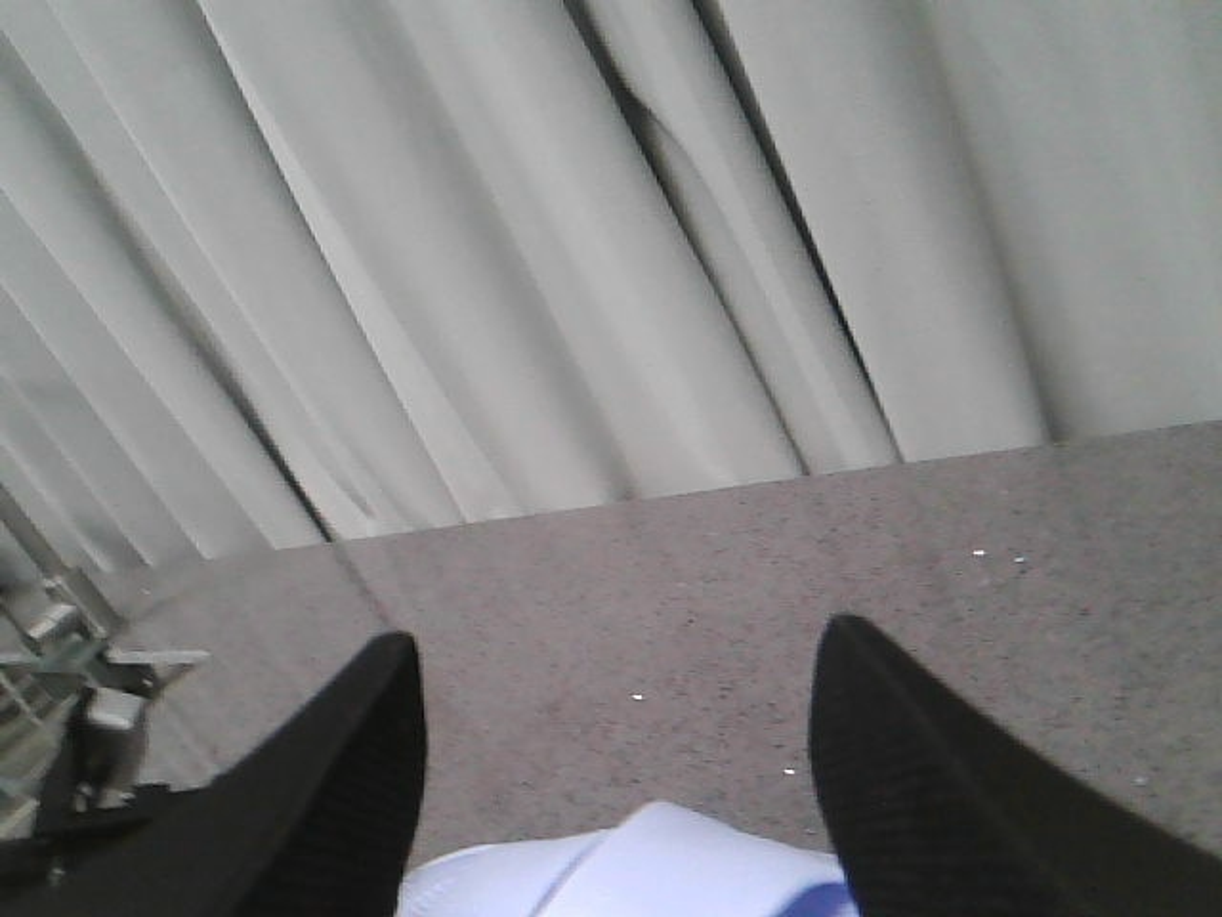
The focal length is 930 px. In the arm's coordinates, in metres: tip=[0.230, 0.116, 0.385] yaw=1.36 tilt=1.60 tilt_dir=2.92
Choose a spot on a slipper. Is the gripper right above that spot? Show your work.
Slipper: pixel (631, 870)
Spot straight below the gripper: below the image
Gap right in the image ≈ -0.076 m
Gap up in the image ≈ 0.158 m
Image right, in the arm's axes = (cos(yaw), sin(yaw)) = (cos(1.36), sin(1.36)) = (0.209, 0.978)
Image up, in the arm's axes = (-sin(yaw), cos(yaw)) = (-0.978, 0.209)
Move = gap right × image right + gap up × image up = -0.076 × (0.209, 0.978) + 0.158 × (-0.978, 0.209) = (-0.170, -0.041) m
Target = tip + move = (0.230, 0.116) + (-0.170, -0.041) = (0.060, 0.075) m
Length of the move = √((-0.170)² + (-0.041)²) = 0.175 m
Lined up (within 0.02 m)? 0.175 ≥ 0.02, so no
